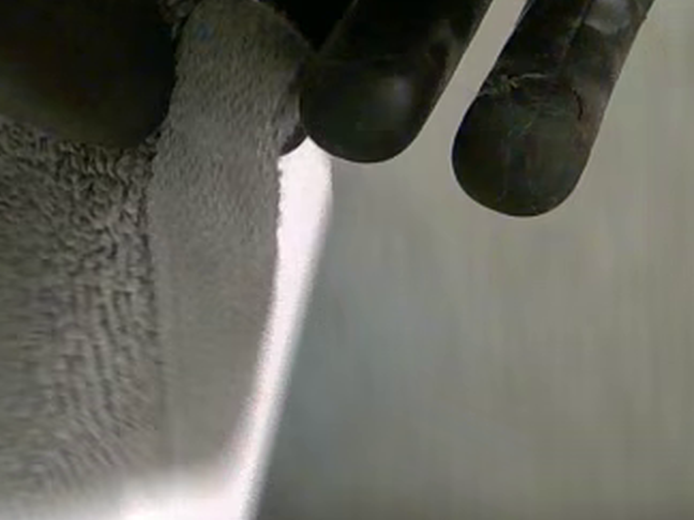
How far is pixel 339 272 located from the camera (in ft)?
2.39

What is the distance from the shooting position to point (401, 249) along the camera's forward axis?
711 mm

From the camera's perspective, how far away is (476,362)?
738 mm

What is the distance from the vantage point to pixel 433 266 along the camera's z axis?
2.332 feet

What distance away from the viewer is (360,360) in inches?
29.84

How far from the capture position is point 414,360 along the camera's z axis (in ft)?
2.46

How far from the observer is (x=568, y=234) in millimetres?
670

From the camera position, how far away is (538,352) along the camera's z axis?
720 mm

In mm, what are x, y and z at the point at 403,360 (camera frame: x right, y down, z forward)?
(47, 87, 751)

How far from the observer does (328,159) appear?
2.226 ft
